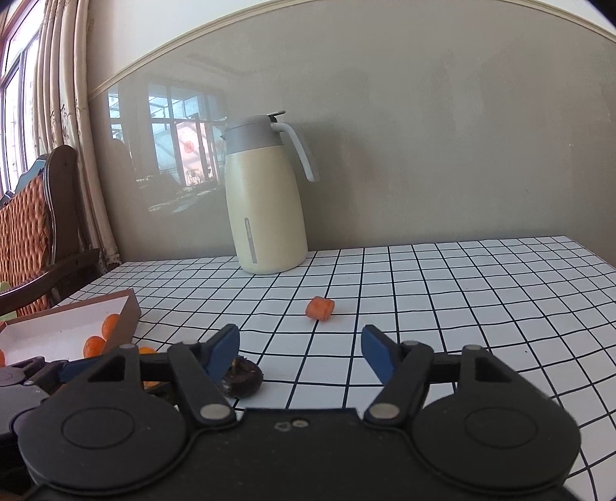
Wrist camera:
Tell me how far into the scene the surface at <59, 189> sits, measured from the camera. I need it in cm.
Maybe 57.9 cm.
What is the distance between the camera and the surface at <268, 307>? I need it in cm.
It's 38.9 cm away.
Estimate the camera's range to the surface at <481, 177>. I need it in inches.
The surface at <481, 177> sits about 18.4 in away.
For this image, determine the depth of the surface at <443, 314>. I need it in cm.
That's 30.1 cm.
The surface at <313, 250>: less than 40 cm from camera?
no
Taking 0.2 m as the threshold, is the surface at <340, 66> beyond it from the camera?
yes
